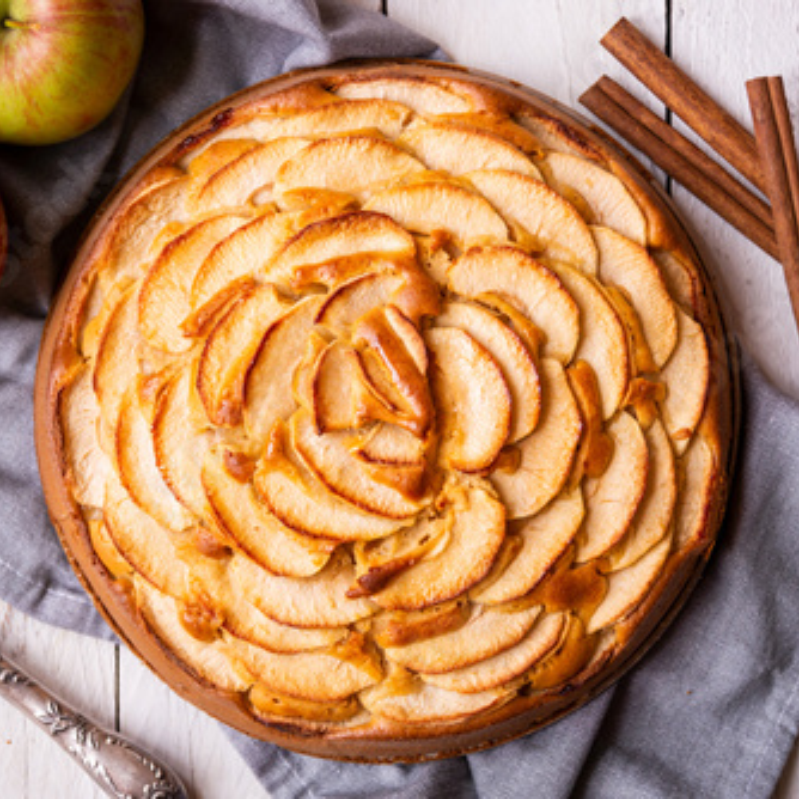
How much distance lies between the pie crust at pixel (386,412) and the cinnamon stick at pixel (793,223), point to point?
162 mm
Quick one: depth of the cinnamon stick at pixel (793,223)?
503 mm
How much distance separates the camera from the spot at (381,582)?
450 mm
